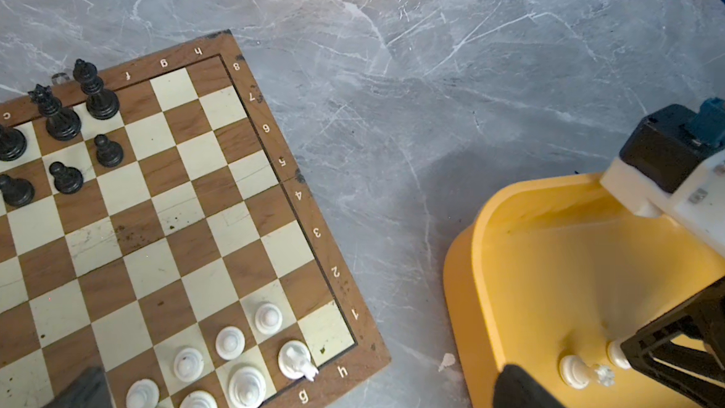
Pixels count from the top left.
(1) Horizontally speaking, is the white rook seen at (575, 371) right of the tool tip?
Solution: Yes
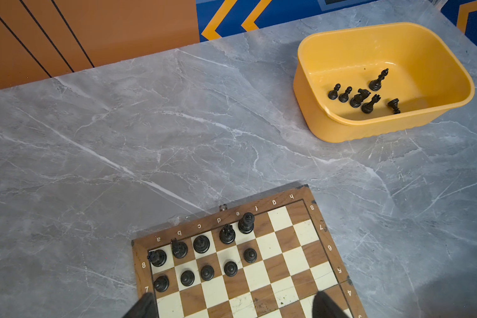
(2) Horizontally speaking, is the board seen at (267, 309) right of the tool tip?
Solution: Yes
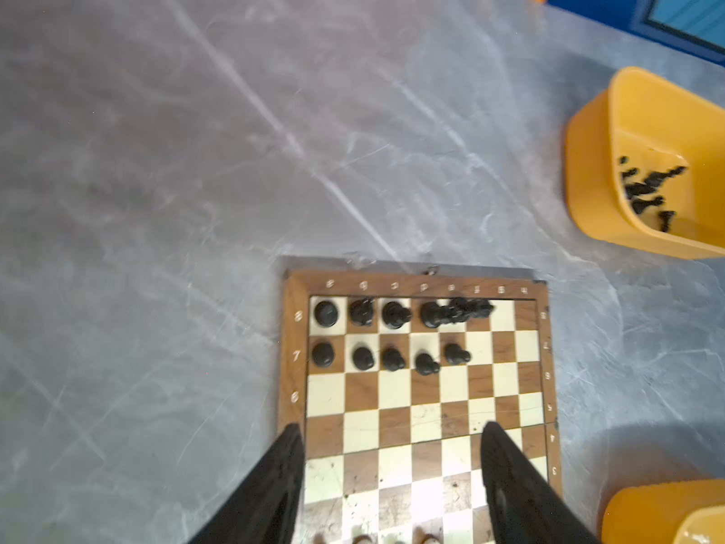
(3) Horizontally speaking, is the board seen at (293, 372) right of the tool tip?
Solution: No
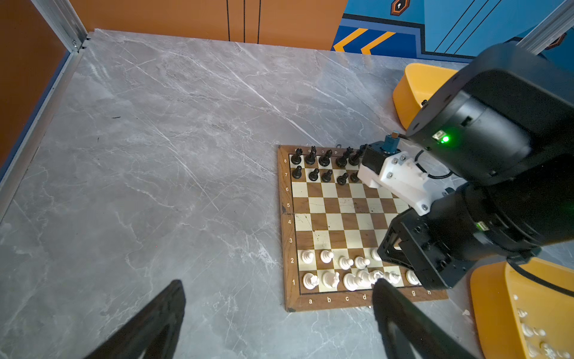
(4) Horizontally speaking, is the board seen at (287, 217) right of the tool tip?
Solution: Yes
